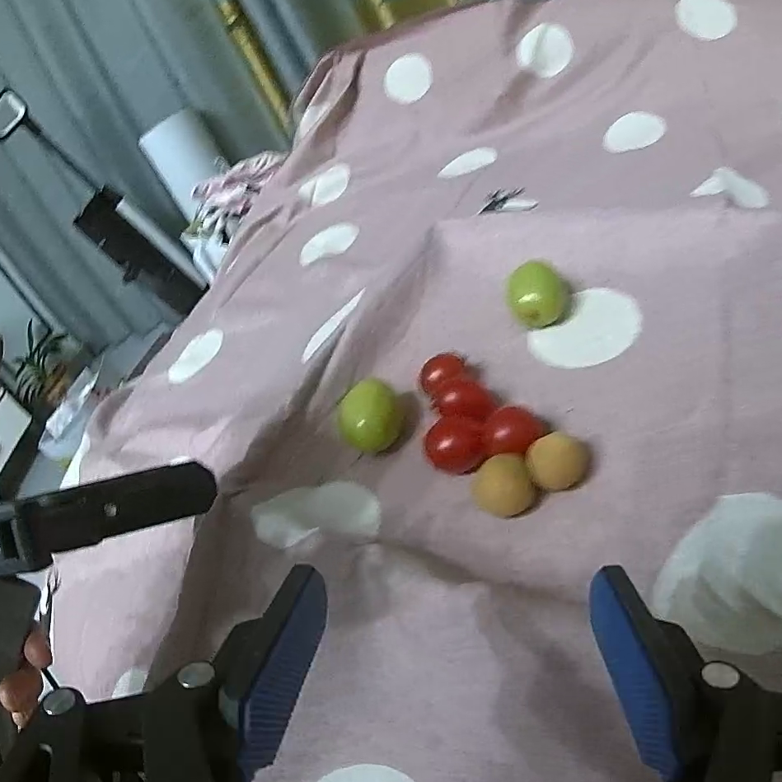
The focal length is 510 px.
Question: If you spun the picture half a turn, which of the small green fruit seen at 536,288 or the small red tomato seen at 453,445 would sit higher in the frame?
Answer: the small red tomato

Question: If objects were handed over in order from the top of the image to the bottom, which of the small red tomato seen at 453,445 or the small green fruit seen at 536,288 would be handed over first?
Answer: the small green fruit

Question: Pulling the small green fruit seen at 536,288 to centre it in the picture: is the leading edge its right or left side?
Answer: left

